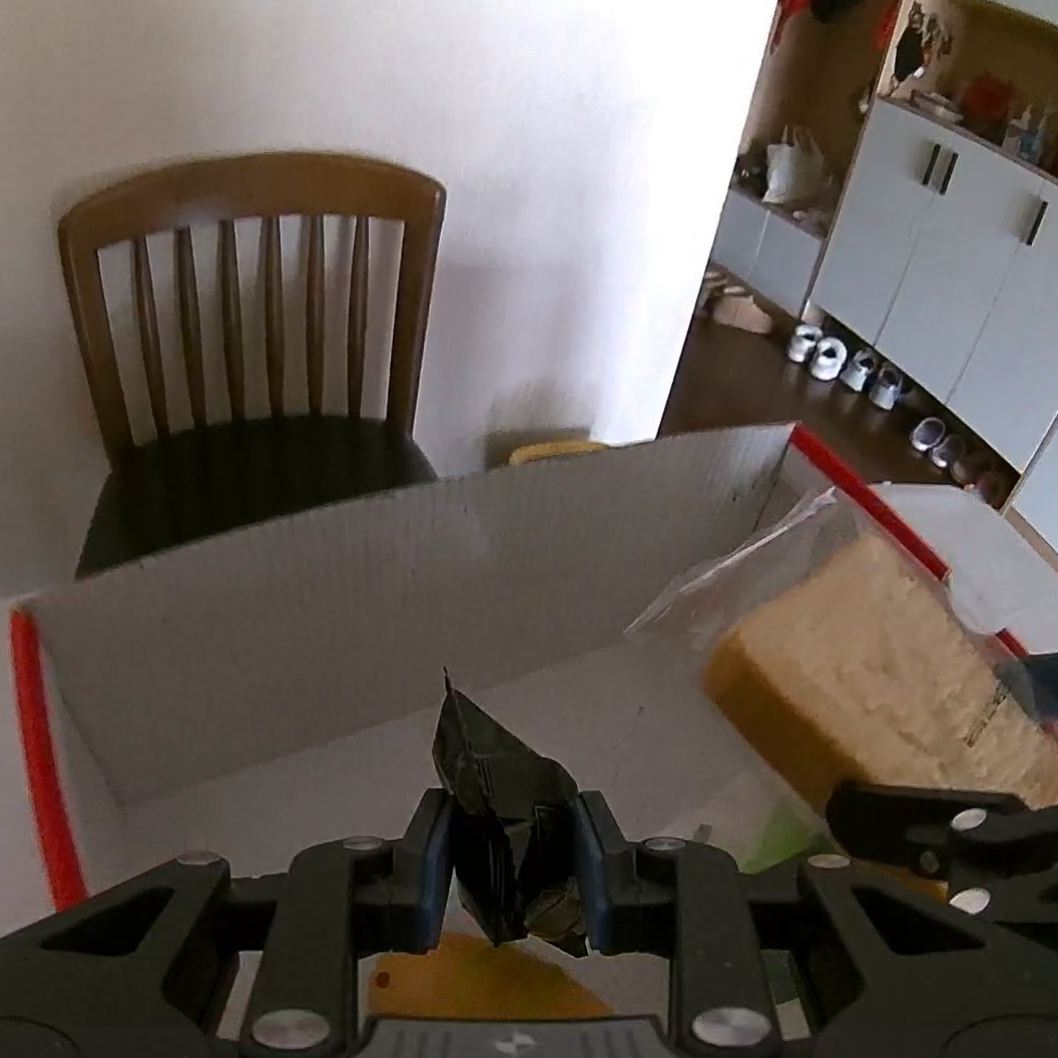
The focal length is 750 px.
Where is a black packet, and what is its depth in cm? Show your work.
Pixel: (511, 840)
Opposite edges: (452, 820), (574, 813)
Span in pixels = √((574 - 452)² + (820 - 813)²) = 122 px
Real span ≈ 2.2 cm
Depth = focal length × real span / span in pixels = 750 × 2.2 / 122 = 13.5 cm
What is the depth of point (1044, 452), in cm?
159.6
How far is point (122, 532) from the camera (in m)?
0.747
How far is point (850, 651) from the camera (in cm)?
17.1
